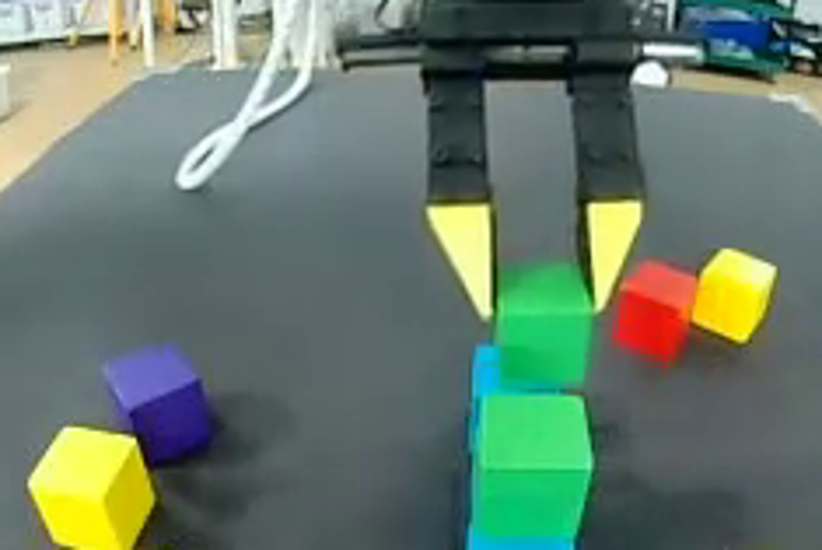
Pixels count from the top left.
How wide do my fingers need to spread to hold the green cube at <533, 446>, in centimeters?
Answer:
3.1 centimeters
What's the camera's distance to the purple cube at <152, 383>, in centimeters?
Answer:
24.7 centimeters
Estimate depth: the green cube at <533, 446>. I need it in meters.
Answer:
0.192 meters
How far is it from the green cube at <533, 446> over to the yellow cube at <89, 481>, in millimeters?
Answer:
137 millimeters
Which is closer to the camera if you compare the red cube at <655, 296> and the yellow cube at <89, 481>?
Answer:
The yellow cube
